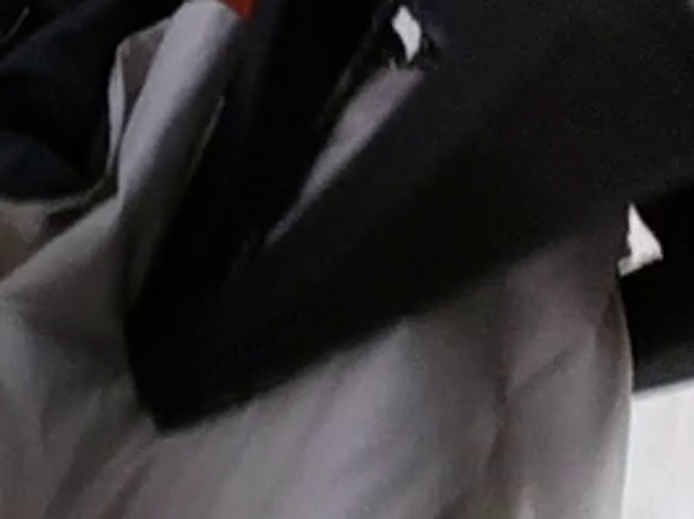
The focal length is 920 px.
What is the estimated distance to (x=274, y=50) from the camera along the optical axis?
100 mm

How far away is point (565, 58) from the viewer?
6.8cm

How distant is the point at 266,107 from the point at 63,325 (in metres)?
0.039

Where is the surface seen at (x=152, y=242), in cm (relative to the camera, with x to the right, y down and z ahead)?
(-2.4, -0.2, 11.3)

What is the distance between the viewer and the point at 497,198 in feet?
0.251

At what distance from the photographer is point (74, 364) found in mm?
113

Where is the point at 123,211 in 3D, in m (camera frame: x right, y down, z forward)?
(-0.028, -0.006, 0.112)

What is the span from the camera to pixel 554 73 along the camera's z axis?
6.9 cm

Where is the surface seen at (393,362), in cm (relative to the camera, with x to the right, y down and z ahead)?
(0.5, 1.2, 10.3)

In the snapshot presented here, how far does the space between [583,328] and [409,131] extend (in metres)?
0.043

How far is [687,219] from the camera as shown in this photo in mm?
111

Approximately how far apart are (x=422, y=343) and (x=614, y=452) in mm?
29

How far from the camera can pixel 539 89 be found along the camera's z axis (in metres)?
0.070

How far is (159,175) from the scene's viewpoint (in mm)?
113

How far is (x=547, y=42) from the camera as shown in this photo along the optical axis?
0.227 ft

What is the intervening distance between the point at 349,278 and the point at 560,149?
2.4 centimetres
